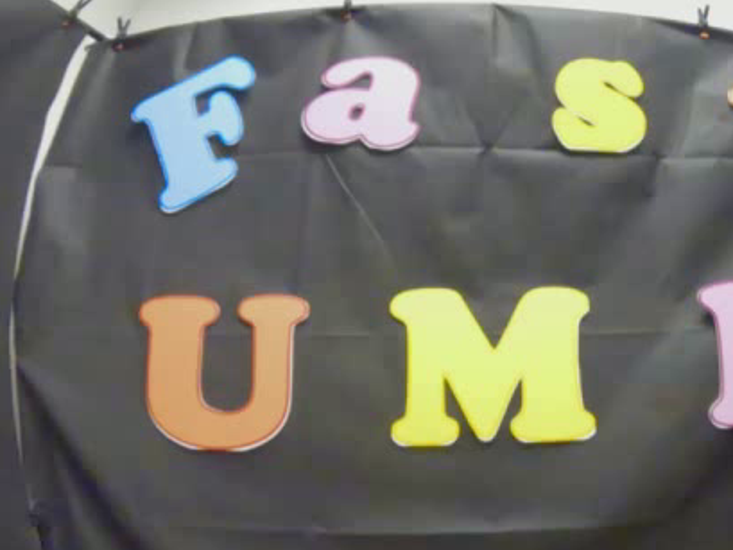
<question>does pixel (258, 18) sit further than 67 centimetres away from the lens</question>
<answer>yep</answer>
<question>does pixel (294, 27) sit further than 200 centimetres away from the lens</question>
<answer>nope</answer>
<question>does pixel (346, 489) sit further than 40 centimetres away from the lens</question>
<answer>yep</answer>
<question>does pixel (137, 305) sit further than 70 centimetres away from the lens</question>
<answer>yep</answer>
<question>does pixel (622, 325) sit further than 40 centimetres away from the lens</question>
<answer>yep</answer>
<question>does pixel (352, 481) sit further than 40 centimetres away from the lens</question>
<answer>yep</answer>
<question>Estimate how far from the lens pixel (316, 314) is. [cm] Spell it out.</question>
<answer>one hundred six centimetres</answer>
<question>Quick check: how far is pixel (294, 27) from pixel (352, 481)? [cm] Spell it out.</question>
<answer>one hundred fifteen centimetres</answer>
